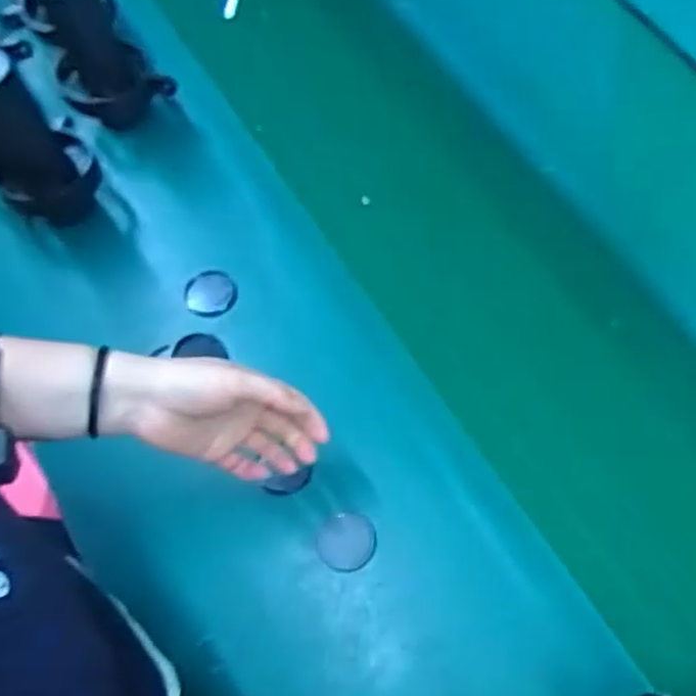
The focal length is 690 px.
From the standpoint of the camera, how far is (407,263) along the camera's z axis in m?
0.750

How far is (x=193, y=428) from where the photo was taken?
50.7 cm

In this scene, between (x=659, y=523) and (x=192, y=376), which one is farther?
(x=659, y=523)

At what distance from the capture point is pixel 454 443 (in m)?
0.653

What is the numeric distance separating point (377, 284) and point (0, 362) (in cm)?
37.6

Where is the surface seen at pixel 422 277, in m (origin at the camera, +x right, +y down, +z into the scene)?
(0.082, -0.072, 0.738)

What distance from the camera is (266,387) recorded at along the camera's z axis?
0.495 m

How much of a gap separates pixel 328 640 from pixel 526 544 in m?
0.192

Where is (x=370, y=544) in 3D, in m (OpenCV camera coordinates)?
(0.021, 0.175, 0.602)

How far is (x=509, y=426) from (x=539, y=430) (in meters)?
0.030

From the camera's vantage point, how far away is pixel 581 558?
60.5 centimetres

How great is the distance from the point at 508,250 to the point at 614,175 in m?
0.162

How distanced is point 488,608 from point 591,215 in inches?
17.57

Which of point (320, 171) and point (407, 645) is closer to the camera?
point (407, 645)

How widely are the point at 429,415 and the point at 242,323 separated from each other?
8.37 inches

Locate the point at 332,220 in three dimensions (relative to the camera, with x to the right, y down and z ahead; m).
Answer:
(-0.012, -0.138, 0.795)

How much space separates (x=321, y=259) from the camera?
76.9cm

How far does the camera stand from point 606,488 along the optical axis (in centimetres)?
62.1

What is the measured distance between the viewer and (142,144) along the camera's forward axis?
864 mm

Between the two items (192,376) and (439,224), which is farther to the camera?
(439,224)

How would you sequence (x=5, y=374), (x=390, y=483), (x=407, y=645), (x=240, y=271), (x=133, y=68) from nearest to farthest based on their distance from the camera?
(x=5, y=374), (x=407, y=645), (x=390, y=483), (x=240, y=271), (x=133, y=68)

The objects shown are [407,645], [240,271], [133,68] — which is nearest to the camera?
[407,645]

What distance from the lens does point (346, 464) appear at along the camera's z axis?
0.656 meters
